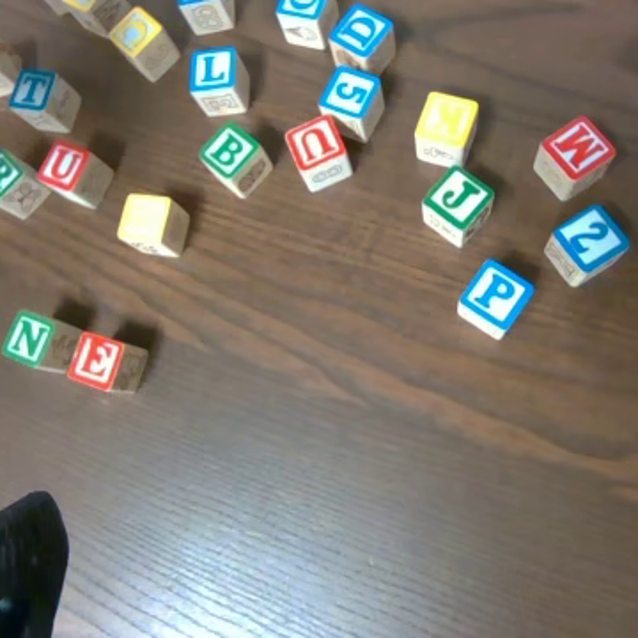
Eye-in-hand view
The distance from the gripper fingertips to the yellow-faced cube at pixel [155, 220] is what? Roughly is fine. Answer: around 12 inches
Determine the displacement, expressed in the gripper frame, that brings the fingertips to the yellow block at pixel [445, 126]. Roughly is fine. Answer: 2 inches to the right / 1 inch up / 11 inches forward
